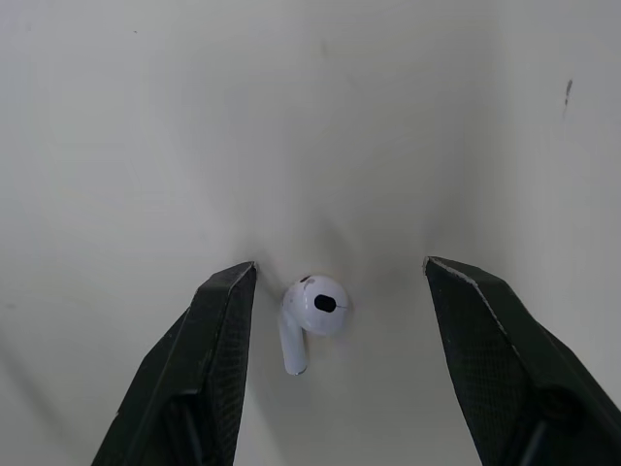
Estimate how far the earbud near [316, 309] lies from the surface at [412, 230] in the physical scene. I need it in inches.
=> approximately 1.3 inches
Compute the norm of the vector from the surface at [491, 450] to the surface at [468, 401]. I need it in inches.
=> approximately 0.4 inches
Depth estimate for the earbud near [316, 309], please. I need it in inches.
=> approximately 3.9 inches
